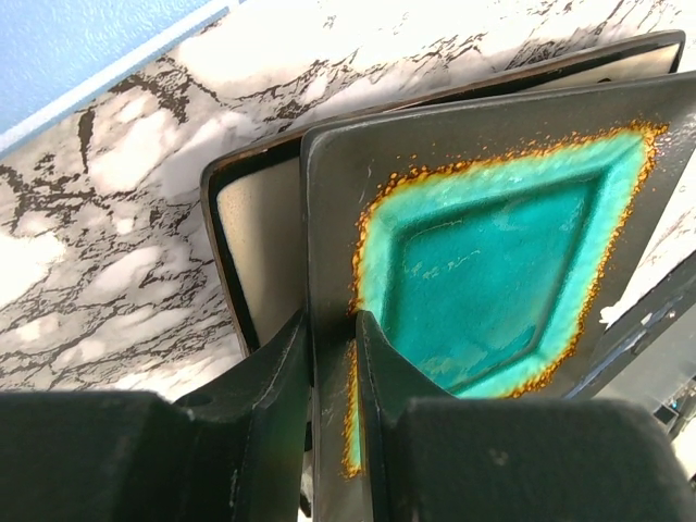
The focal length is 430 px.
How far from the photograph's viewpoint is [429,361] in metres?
0.21

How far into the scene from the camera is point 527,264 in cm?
20.7

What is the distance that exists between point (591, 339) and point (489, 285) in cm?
12.3

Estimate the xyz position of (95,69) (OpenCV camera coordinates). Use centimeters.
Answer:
(-5.5, -4.3, 9.1)

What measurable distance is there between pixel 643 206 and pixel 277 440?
229mm

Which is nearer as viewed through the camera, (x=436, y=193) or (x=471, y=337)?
(x=436, y=193)

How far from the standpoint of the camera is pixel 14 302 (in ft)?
0.38

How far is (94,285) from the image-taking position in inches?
4.84

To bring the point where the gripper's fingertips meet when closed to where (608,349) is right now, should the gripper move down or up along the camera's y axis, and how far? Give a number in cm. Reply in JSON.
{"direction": "down", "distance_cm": 6.6}

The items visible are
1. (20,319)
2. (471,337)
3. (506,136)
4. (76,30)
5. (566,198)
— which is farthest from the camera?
(471,337)

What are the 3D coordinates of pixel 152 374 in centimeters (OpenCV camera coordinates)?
(-7.1, 3.9, 15.1)

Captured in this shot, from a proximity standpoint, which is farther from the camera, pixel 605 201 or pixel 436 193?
pixel 605 201

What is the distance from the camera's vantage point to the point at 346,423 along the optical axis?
0.17 meters

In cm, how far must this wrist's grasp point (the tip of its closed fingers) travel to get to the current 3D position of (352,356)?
1.7

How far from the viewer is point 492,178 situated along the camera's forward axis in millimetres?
157

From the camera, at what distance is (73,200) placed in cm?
10.9

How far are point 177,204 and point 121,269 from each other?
2.6 centimetres

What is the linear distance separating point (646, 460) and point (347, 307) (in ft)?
0.38

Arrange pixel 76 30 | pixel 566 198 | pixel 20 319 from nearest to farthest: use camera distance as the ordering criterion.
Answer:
pixel 76 30 < pixel 20 319 < pixel 566 198

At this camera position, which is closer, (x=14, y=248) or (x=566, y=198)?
(x=14, y=248)

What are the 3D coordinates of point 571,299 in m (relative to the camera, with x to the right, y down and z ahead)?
(0.127, 0.019, 0.245)

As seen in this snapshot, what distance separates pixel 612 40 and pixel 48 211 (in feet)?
0.74

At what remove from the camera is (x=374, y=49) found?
0.13 metres

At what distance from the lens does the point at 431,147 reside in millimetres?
131

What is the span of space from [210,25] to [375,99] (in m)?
0.06

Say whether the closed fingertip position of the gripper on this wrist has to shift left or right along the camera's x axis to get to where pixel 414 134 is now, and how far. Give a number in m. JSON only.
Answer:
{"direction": "right", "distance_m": 0.025}

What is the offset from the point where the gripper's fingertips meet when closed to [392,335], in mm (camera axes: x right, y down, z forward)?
(23, 10, 28)
